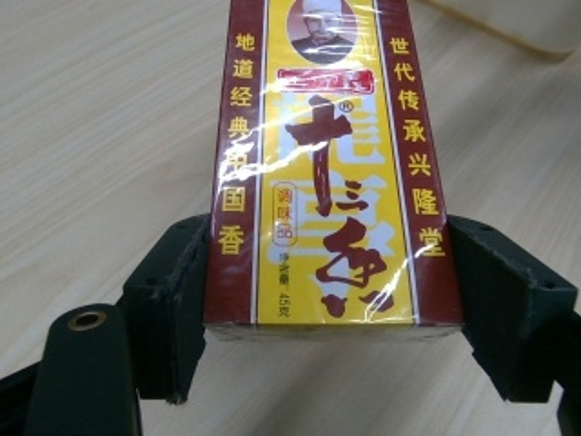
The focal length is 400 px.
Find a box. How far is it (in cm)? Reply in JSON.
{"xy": [333, 262], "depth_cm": 8.0}
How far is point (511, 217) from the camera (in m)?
0.19
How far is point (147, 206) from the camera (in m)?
0.20
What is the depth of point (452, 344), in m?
0.16
